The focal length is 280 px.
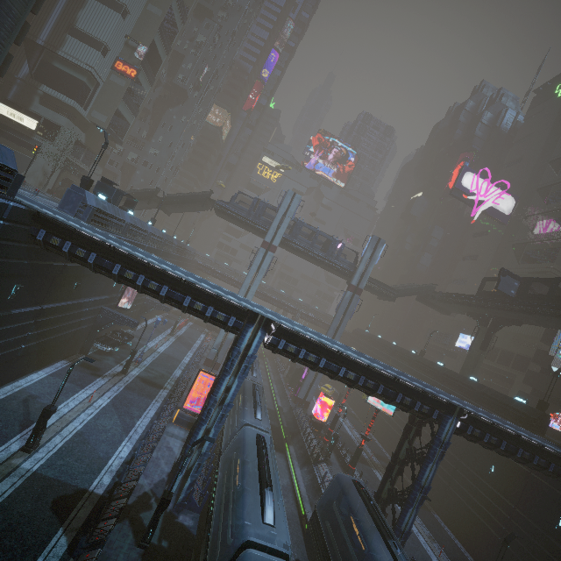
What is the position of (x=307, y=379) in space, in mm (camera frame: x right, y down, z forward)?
(3848, 14321, 40375)

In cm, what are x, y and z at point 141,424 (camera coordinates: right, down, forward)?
(-1053, 1092, 2125)

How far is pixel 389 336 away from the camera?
77.2 meters

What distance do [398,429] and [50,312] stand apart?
138 ft

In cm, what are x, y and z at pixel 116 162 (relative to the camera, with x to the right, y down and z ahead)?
(-3376, -2422, 5762)

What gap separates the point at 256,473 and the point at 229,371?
255 inches

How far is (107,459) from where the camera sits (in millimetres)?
16875

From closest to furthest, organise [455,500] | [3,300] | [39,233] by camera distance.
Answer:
[39,233], [3,300], [455,500]

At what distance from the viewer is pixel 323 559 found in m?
15.3

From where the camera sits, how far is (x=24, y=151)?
37.2 m

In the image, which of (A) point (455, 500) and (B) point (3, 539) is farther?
(A) point (455, 500)

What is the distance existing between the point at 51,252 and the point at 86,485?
41.4ft

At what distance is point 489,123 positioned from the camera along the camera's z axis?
252ft

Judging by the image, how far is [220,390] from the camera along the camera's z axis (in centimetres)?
1575

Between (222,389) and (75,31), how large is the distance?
170 ft

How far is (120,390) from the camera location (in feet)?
79.4

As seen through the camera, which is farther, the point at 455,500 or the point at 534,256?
the point at 534,256

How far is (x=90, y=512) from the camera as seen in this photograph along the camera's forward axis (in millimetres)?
13586

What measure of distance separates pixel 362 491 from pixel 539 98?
9216cm

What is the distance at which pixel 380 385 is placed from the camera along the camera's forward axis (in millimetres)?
16859

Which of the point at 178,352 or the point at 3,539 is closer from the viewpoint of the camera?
the point at 3,539

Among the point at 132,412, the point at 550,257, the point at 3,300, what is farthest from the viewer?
the point at 550,257

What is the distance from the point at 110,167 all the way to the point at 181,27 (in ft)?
93.8
